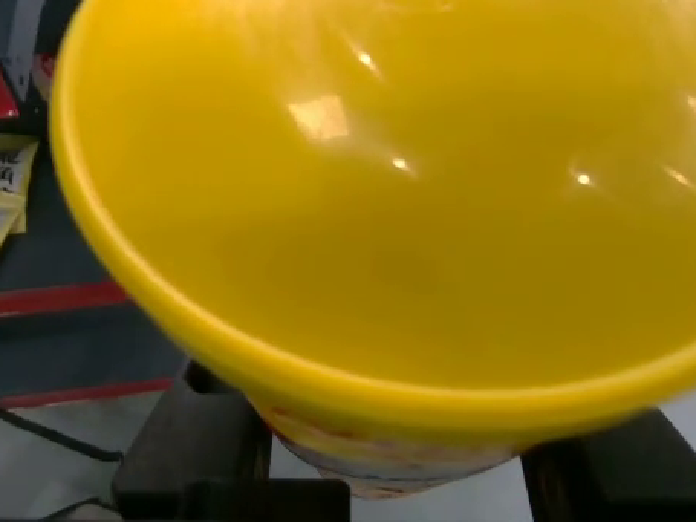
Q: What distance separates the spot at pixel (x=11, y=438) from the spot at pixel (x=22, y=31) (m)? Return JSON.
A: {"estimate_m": 1.036}
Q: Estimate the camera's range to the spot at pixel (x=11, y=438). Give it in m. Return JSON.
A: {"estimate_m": 1.126}
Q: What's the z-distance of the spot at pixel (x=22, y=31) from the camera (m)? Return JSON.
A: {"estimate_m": 0.428}
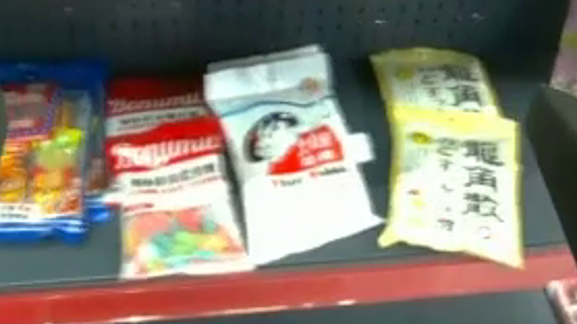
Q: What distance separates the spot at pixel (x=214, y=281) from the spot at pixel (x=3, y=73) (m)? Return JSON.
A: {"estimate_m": 0.346}
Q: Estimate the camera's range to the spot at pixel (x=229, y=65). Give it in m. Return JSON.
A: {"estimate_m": 0.783}
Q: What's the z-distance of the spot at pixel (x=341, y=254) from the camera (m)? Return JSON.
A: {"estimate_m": 0.687}
